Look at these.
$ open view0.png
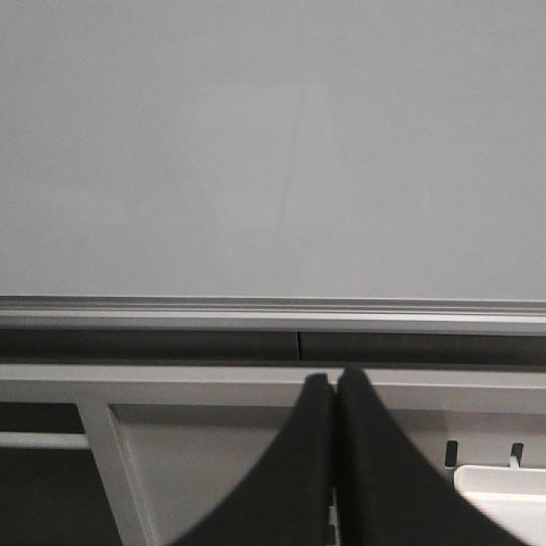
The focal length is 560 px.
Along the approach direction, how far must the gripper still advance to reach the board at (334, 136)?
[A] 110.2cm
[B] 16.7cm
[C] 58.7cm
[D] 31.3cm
B
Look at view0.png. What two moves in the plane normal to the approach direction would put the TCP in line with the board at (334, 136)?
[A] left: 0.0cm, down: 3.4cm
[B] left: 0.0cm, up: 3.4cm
B
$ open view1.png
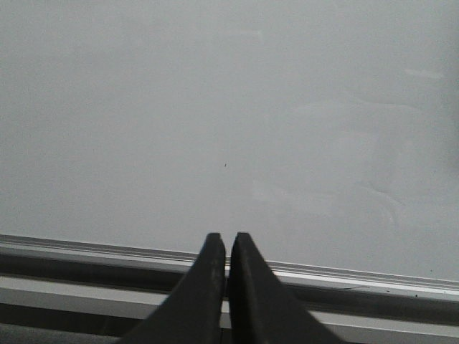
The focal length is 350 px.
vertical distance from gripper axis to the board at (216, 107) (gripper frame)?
up: 1.4cm
